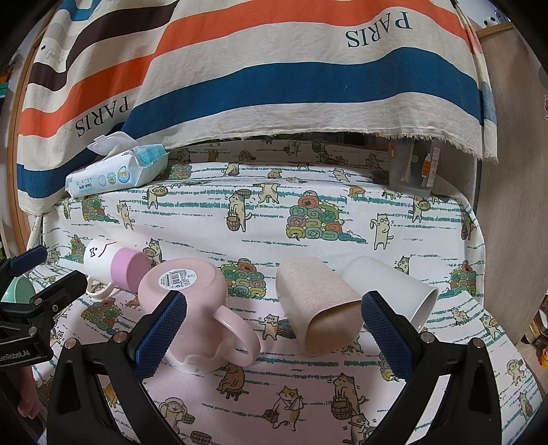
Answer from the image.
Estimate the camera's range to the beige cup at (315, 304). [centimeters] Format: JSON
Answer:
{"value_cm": 17.9}
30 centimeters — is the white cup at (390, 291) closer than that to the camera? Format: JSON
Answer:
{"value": true}
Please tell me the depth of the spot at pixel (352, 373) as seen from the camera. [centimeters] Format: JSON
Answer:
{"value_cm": 16.4}
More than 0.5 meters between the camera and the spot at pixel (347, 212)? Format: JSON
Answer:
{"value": false}
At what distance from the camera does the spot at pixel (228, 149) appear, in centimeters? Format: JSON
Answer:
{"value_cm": 40.0}
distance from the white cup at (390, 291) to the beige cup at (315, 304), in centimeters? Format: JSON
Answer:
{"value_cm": 8.4}
